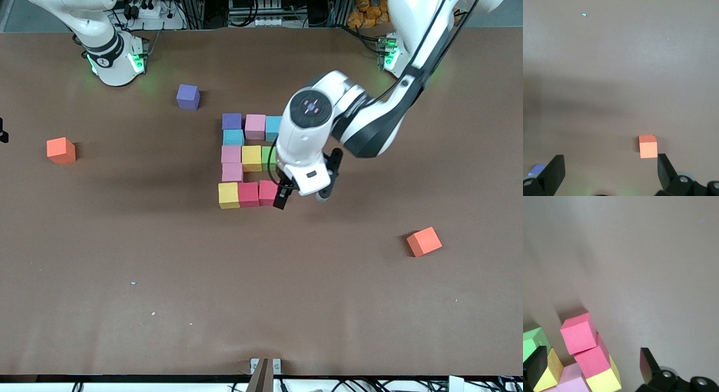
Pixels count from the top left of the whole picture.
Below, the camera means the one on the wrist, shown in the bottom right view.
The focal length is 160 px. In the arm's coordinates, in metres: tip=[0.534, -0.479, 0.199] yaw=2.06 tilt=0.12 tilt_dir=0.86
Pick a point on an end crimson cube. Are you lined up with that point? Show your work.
End crimson cube: at (578, 333)
Where the gripper would land: (595, 305)
Error right in the picture ≈ -0.035 m
Error up in the picture ≈ -0.039 m
Picture right, in the arm's axes = (cos(yaw), sin(yaw)) = (cos(2.06), sin(2.06)) = (-0.470, 0.883)
Picture up, in the arm's axes = (-sin(yaw), cos(yaw)) = (-0.883, -0.470)
Move = error right × picture right + error up × picture up = -0.035 × (-0.470, 0.883) + (-0.039) × (-0.883, -0.470) = (0.051, -0.013) m
Target = tip + move = (0.534, -0.479) + (0.051, -0.013) = (0.585, -0.492) m
Distance to move = √(0.051² + (-0.013)²) = 0.053 m
Lined up (within 0.02 m)? 0.053 ≥ 0.02, so no
